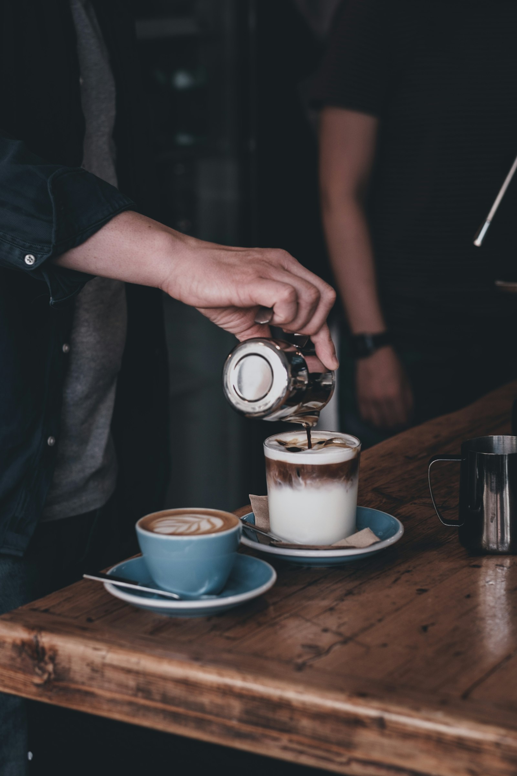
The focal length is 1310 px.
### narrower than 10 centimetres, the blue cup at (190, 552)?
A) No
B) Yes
B) Yes

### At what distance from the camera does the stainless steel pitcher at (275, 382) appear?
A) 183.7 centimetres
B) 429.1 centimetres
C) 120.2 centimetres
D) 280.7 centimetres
C) 120.2 centimetres

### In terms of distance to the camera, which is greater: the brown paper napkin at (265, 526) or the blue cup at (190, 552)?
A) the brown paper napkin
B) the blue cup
A) the brown paper napkin

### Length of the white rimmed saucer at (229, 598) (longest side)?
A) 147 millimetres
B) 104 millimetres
A) 147 millimetres

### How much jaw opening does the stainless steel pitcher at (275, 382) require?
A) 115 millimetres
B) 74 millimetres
B) 74 millimetres

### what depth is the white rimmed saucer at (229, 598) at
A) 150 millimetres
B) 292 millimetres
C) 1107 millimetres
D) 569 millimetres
C) 1107 millimetres

